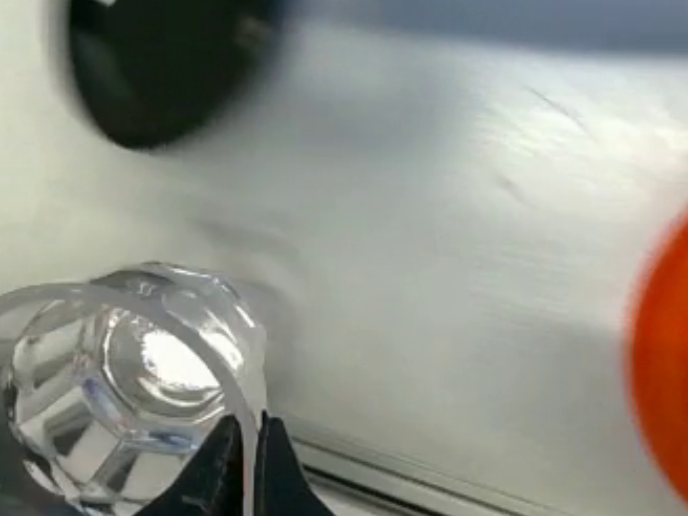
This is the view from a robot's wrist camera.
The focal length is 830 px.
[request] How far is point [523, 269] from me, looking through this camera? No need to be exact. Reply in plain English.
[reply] Seen from the camera, point [523, 269] lies at a depth of 35 centimetres.
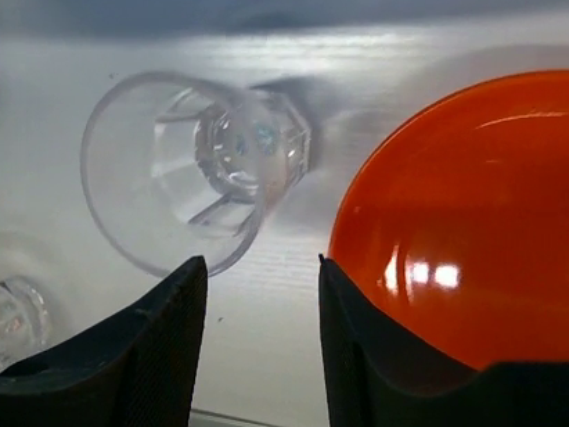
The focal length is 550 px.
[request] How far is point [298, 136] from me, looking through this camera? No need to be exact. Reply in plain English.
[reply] Seen from the camera, point [298, 136] lies at a depth of 22 centimetres.
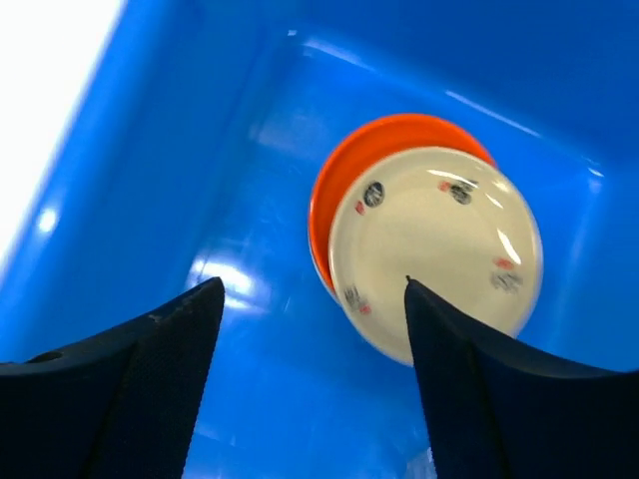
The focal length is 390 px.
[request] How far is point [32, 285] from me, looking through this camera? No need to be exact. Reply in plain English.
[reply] Seen from the camera, point [32, 285] lies at a depth of 15 centimetres.
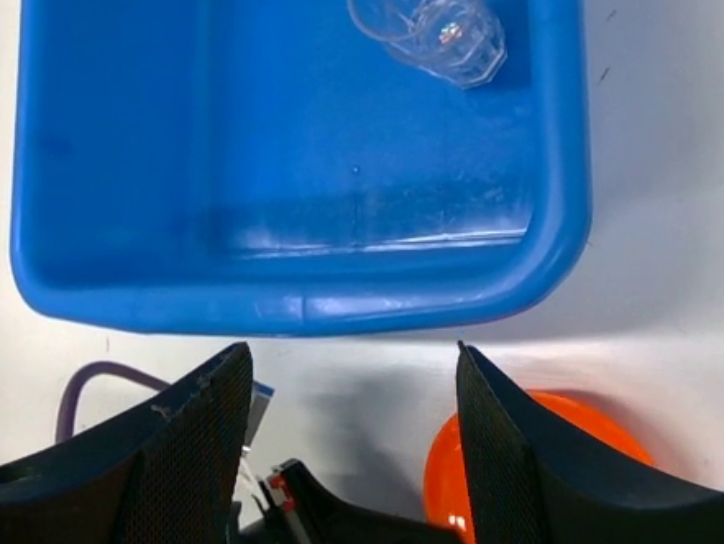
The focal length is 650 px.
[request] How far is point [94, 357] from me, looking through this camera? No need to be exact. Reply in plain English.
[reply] Seen from the camera, point [94, 357] lies at a depth of 61 centimetres.
